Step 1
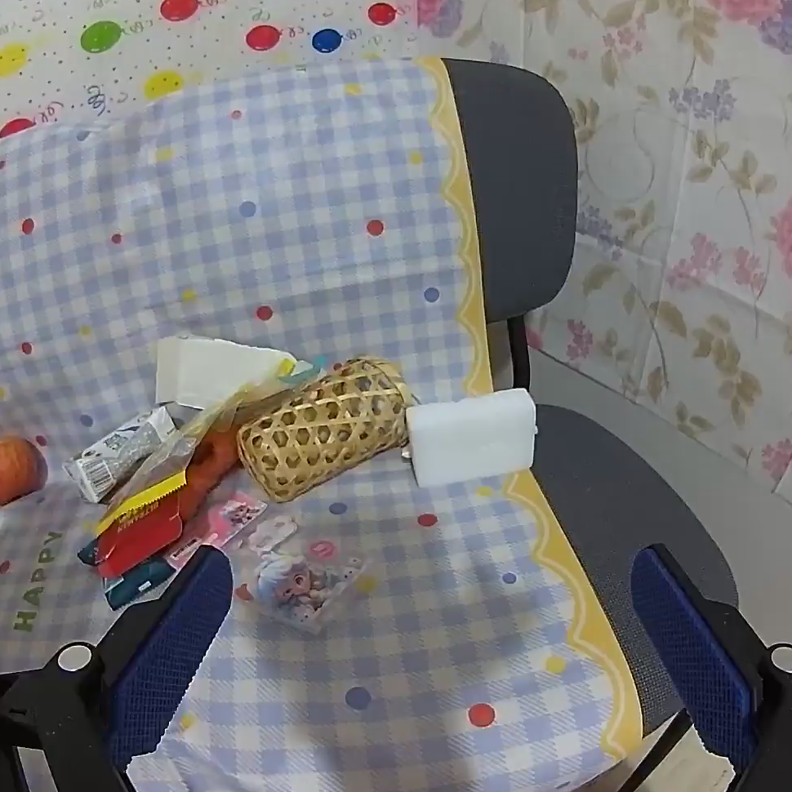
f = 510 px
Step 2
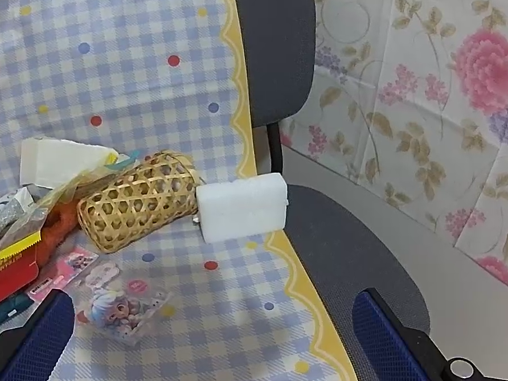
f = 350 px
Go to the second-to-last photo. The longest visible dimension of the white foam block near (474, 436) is 0.107 metres.
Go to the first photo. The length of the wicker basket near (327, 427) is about 0.150 metres.
